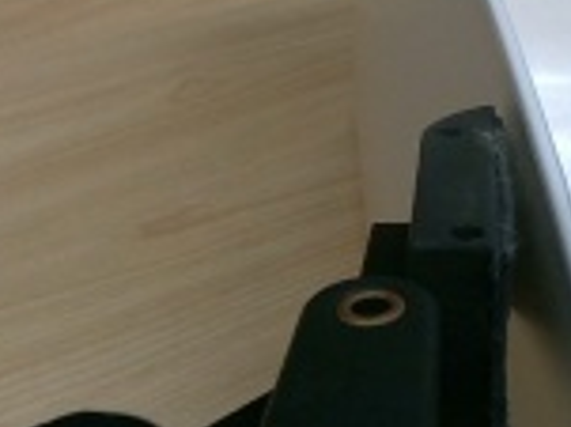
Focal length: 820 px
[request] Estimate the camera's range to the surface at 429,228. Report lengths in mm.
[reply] Close to 79 mm.
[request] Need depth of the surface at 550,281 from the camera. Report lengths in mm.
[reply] Around 84 mm.
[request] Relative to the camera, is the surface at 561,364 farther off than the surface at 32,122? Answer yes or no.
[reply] no
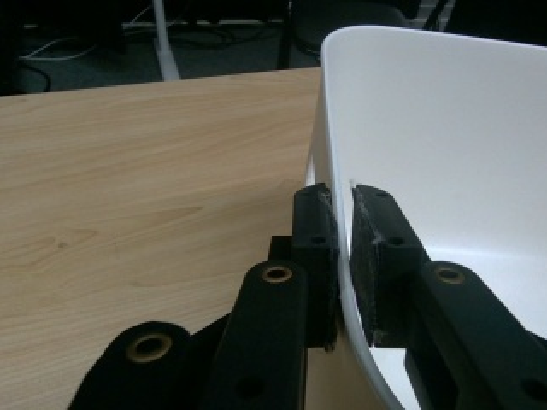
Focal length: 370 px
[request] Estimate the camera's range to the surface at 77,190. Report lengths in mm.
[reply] Close to 292 mm.
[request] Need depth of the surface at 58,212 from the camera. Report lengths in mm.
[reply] Around 276 mm.
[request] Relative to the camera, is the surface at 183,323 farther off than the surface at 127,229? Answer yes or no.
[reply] no
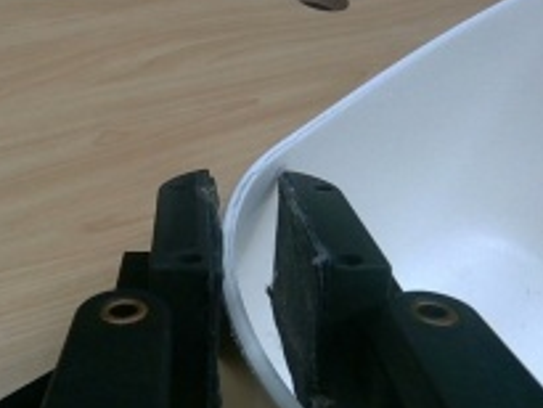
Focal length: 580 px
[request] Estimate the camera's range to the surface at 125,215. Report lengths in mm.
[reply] Close to 277 mm.
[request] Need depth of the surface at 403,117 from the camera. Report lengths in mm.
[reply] Around 195 mm.
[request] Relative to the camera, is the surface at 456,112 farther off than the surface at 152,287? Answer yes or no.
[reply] yes
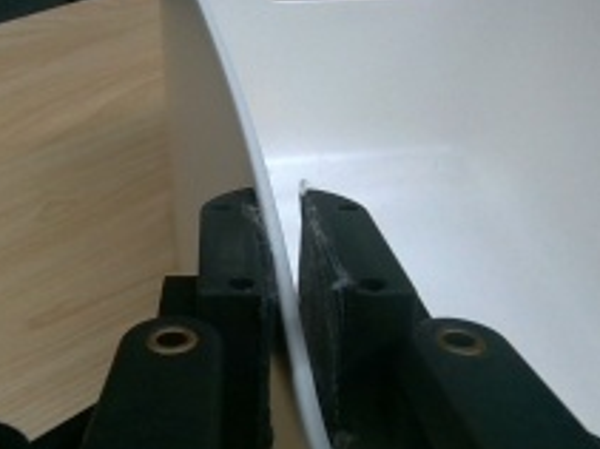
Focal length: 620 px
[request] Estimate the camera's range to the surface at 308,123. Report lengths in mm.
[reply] Close to 307 mm.
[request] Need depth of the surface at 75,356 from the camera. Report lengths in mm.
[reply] Around 234 mm.
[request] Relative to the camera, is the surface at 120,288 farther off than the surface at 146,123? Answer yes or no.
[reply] no
